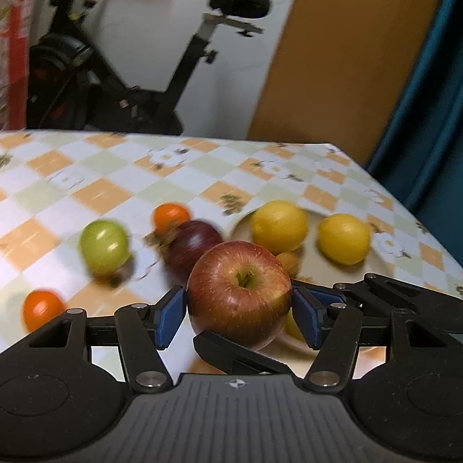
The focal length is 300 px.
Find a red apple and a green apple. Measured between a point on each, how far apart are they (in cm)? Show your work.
Red apple: at (240, 291), depth ~ 13.7 cm
Green apple: at (104, 246), depth ~ 21.9 cm
Gap across the image ~ 10.9 cm
Depth gap = 21.9 - 13.7 = 8.2 cm
Distance = sqrt(gap across the image**2 + depth gap**2) = sqrt(10.9**2 + 8.2**2) = 13.6 cm
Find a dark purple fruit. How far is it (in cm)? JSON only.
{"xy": [192, 248], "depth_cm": 22.7}
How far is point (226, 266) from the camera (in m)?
0.145
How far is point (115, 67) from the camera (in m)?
1.135
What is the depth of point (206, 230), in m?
0.238
